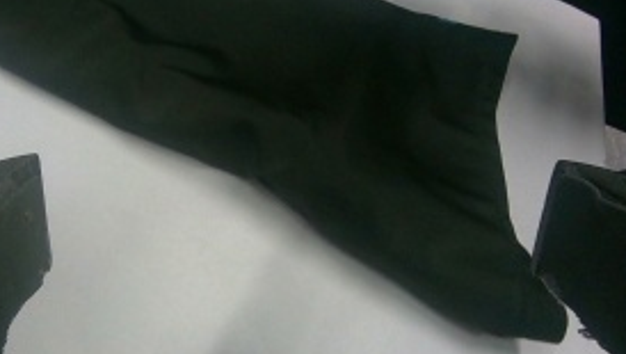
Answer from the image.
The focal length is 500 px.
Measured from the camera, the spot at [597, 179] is 8.2 cm away.
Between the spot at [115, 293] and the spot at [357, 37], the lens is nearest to the spot at [115, 293].
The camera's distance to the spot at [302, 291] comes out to 19.3 cm.
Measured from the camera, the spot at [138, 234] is 18.4 cm away.
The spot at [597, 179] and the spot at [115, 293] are 14.6 cm apart.
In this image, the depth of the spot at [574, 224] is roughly 8.3 cm.
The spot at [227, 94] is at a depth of 23.7 cm.
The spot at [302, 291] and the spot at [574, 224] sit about 12.4 cm from each other.
